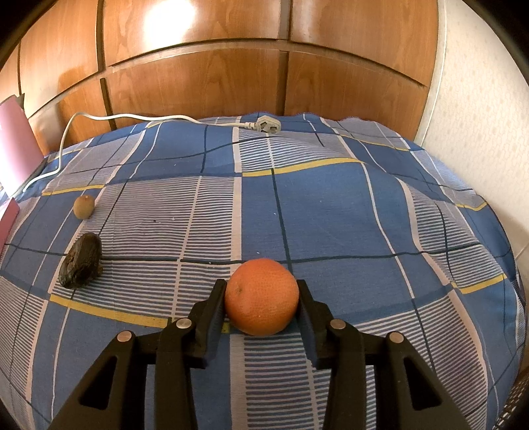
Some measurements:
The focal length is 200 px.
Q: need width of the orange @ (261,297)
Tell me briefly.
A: Looks like 37 mm.
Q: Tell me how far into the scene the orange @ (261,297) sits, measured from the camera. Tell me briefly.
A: I'd estimate 91 mm.
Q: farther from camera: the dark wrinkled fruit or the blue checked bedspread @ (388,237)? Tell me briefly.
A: The blue checked bedspread, by depth.
